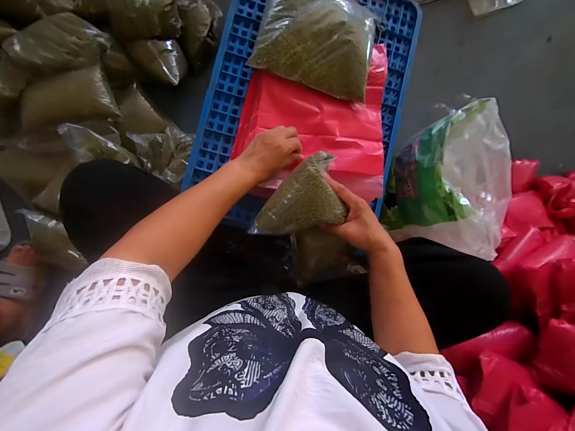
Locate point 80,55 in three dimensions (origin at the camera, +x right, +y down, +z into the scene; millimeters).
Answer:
(-507, -394, 607)

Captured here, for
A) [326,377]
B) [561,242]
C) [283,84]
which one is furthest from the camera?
[561,242]

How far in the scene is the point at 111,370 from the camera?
7.20 inches

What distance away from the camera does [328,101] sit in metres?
0.486

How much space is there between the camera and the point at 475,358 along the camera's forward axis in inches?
23.03

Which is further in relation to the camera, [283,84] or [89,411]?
[283,84]

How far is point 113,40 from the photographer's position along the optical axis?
67.2 centimetres

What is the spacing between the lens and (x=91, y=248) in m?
0.356

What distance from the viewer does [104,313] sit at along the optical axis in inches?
8.40

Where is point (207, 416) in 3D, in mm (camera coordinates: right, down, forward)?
(-57, 142, 175)

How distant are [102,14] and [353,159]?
0.772 m

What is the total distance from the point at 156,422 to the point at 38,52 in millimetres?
829

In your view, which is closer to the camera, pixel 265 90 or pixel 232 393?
pixel 232 393

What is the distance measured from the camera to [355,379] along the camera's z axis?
0.821 ft

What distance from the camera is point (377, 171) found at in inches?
18.23

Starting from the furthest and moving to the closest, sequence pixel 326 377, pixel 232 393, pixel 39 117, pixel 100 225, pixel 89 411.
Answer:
1. pixel 39 117
2. pixel 100 225
3. pixel 326 377
4. pixel 232 393
5. pixel 89 411

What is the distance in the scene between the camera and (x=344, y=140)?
0.479m

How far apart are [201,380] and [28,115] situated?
783mm

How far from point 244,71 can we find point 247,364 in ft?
1.669

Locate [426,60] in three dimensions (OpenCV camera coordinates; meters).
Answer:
(0.562, -0.630, 1.003)

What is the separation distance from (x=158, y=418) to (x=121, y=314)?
0.303ft

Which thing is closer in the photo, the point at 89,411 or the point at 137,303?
the point at 89,411

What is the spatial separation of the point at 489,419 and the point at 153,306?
735mm
